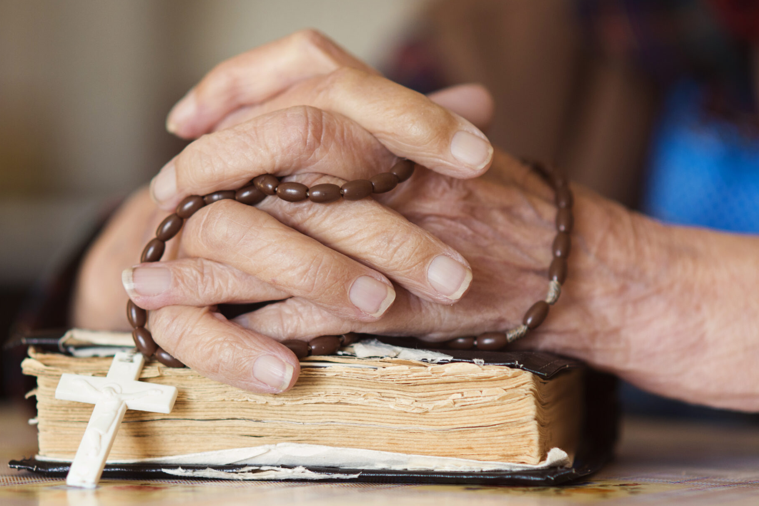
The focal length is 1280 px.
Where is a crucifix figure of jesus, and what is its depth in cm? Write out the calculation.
Pixel: (109, 410)
Edge pixels: (67, 485), (143, 355)
Size in pixels = sqrt((143 - 67)^2 + (485 - 355)^2) = 151 px
Physical size ≈ 4.4 cm
Distance = focal length * physical size / size in pixels = 1280 * 4.4 / 151 = 37.3 cm
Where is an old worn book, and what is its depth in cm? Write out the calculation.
Pixel: (340, 415)
Edge pixels: (37, 411), (608, 420)
Size in pixels = sqrt((608 - 37)^2 + (420 - 411)^2) = 571 px
Physical size ≈ 16.7 cm
Distance = focal length * physical size / size in pixels = 1280 * 16.7 / 571 = 37.4 cm
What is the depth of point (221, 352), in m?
0.36
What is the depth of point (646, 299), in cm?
43.1
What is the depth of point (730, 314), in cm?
43.2
